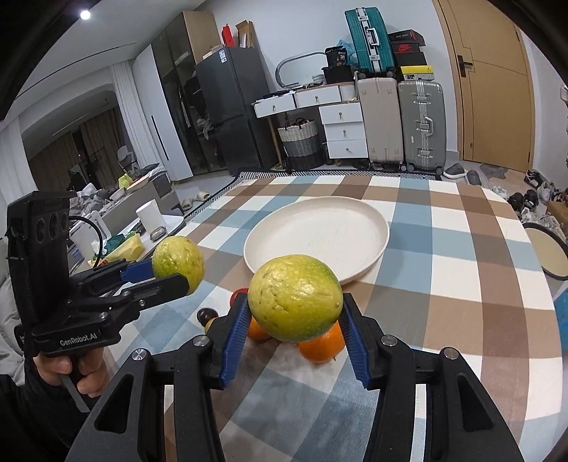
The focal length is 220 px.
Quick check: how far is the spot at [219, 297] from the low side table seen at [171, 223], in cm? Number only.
70.2
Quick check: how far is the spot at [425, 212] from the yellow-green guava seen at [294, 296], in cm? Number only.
33.0
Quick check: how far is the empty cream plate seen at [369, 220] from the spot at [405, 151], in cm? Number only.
194.6
